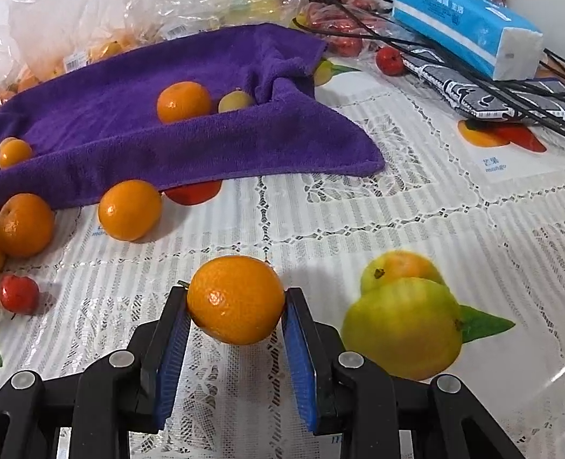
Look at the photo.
Input: Locate the fruit-print tablecloth and estimate the distance from the camera (centimeters).
Output: (419, 195), 17 centimeters
Input: Work out whether pixel (194, 247) or pixel (178, 342) is the more distant one.
Output: pixel (194, 247)
Input: Estimate the camera's range to the small red fruit seen at (19, 293). (Unit: centimeters)
Output: 13
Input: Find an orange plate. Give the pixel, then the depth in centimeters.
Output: not in this picture
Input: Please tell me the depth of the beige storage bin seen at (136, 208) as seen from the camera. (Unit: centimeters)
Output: no beige storage bin in view
Input: what is distance of pixel (307, 254) to the camera
(Unit: centimeters)
Output: 16
